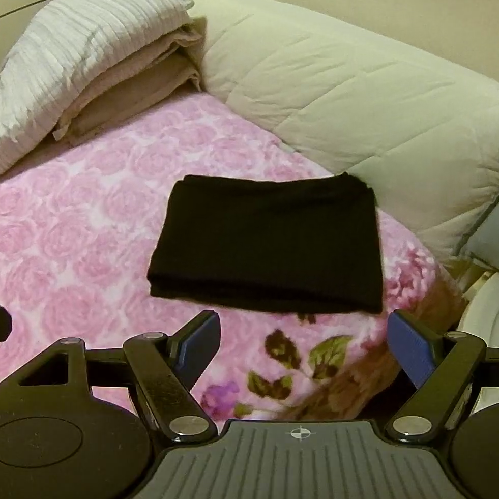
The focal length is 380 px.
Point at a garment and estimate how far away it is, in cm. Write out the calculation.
Pixel: (263, 245)
Opposite edges: (157, 243), (379, 243)
Size in the image = 379 - 157 = 222 px
Real size ≈ 37.3 cm
Distance from the camera = focal length · real size / size in the image = 380 · 37.3 / 222 = 63.8 cm
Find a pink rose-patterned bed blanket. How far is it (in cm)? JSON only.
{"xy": [56, 243], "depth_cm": 65.8}
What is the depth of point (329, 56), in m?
0.753
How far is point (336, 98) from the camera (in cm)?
75.0
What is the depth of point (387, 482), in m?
0.044
